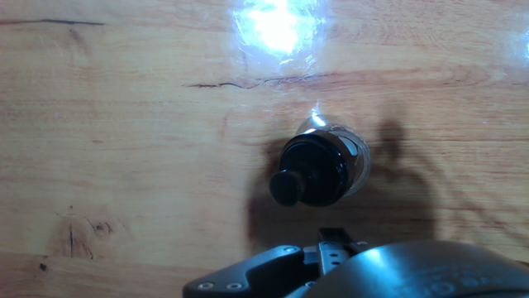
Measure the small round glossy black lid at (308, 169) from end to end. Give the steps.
True size ≈ 6.2 cm
Endpoints: (280, 158), (350, 187)
Apparent size = √((350 - 280)² + (187 - 158)²) = 76 px
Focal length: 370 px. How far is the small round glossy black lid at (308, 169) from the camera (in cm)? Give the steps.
Distance = focal length × true size / apparent size = 370 × 6.2 / 76 = 30.2 cm
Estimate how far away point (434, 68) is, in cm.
40.1
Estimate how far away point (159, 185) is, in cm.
43.5
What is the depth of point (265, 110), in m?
0.414
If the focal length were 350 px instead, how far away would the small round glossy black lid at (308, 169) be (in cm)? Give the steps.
Distance = focal length × true size / apparent size = 350 × 6.2 / 76 = 28.6 cm
